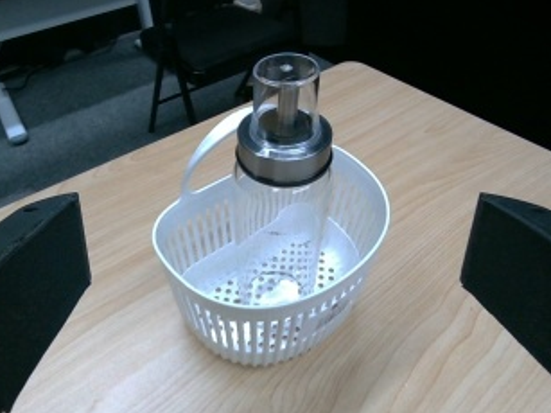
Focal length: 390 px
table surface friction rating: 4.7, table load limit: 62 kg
Would you say the surface at 429,374 lies more than 0.7 m from where the camera is?
No.

Is the surface at 76,377 farther from the camera than the surface at 376,270?
No.

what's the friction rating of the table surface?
it's 4.7

Which has more distance from the camera: the surface at 2,175 or the white slotted basket located at 329,313? Reply in plain English.
the surface at 2,175

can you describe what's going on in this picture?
a white slotted basket with a handle sits on a light wood table, with a clear bottle with a metal collar and a clear cap standing inside it. dark gripper fingers show at the left and right edges. behind the table there's a dark floor and what looks like a folding chair.

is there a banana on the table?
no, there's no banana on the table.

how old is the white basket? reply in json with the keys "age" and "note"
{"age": null, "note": "can't tell the basket's age from a photo"}

The surface at 192,354 or the surface at 227,273: which one is farther away from the camera? Reply in plain English.
The surface at 227,273 is further away.

